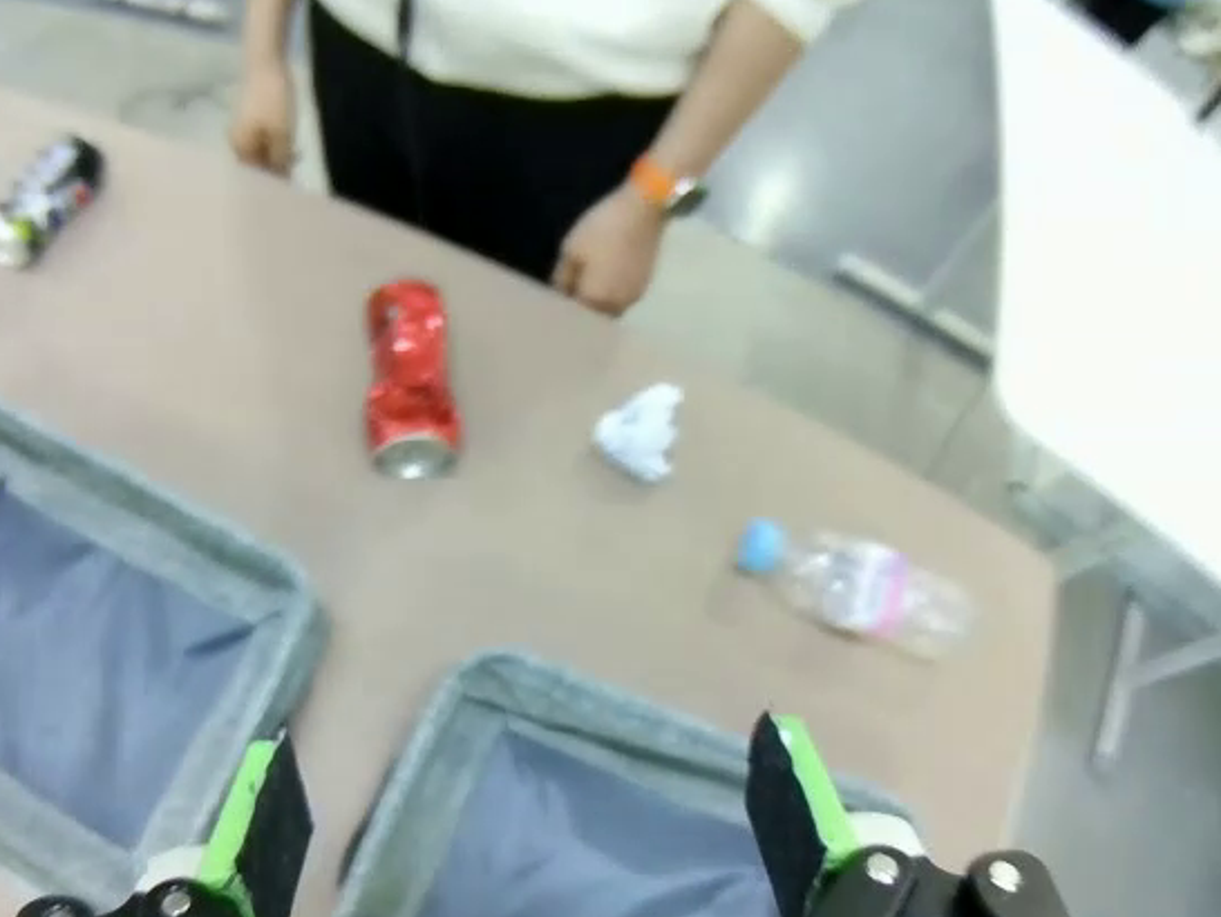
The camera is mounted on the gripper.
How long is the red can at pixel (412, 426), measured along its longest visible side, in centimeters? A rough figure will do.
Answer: At its longest, the red can at pixel (412, 426) measures roughly 13 cm.
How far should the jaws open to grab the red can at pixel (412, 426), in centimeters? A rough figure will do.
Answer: The width of the red can at pixel (412, 426) is 5 cm.
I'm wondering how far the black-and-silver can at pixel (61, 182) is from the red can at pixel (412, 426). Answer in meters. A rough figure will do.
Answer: The direct distance between the red can at pixel (412, 426) and the black-and-silver can at pixel (61, 182) works out to 0.36 m.
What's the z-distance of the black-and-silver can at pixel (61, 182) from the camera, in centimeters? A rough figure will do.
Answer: The black-and-silver can at pixel (61, 182) is at a depth of 53 cm.
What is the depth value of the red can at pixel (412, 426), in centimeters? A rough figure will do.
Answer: Along the camera's viewing axis, the red can at pixel (412, 426) is 48 cm out.
